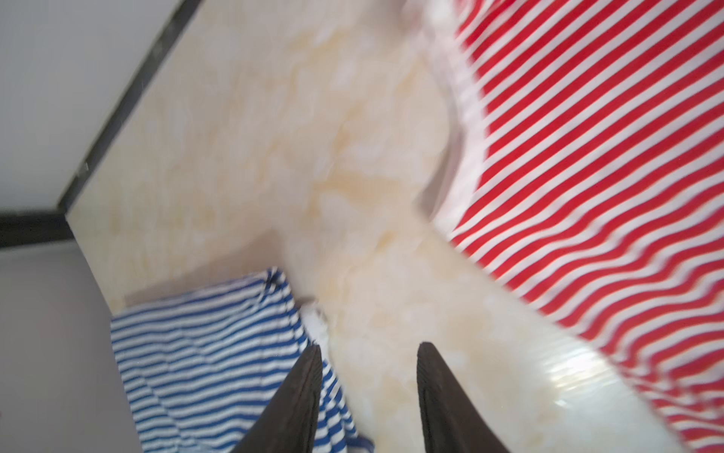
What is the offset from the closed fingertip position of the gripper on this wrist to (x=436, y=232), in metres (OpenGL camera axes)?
(0.047, 0.043, -0.068)

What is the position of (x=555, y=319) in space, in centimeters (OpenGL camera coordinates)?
(11.0, -5.4, -14.5)

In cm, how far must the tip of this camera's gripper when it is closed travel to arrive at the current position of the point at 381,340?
9.2

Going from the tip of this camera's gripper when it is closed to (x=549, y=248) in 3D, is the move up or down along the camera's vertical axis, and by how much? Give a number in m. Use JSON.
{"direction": "up", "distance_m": 0.035}

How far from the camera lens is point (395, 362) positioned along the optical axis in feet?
0.584

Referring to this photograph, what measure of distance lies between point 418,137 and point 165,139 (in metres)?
0.231

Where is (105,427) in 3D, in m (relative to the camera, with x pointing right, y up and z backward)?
(-0.276, -0.209, -0.270)

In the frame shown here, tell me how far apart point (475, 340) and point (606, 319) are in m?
0.068

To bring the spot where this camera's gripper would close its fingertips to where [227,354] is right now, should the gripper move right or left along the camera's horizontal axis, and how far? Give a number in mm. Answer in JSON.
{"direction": "left", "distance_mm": 105}

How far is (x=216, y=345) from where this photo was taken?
0.200 meters

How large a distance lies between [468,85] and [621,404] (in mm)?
186

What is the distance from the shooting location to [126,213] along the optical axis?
0.263 meters

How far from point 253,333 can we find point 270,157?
12.5cm

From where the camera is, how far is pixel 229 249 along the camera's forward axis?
0.721 ft

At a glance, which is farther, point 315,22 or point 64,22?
point 64,22

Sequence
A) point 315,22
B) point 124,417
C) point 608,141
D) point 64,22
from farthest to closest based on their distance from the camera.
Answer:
point 124,417 > point 64,22 > point 315,22 > point 608,141

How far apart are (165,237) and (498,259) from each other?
28.9cm

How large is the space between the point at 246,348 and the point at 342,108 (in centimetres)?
18.0

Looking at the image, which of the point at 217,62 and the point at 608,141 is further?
the point at 217,62

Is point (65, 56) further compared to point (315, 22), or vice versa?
point (65, 56)

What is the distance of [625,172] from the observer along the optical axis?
0.129m

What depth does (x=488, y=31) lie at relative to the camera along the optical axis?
0.142 meters

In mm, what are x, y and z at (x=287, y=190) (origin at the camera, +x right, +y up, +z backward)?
(-59, 21, -195)

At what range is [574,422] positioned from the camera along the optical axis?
14.6 centimetres

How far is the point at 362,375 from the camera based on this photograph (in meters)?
0.187

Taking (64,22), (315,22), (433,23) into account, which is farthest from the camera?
(64,22)

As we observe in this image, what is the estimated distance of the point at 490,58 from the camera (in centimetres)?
14.3
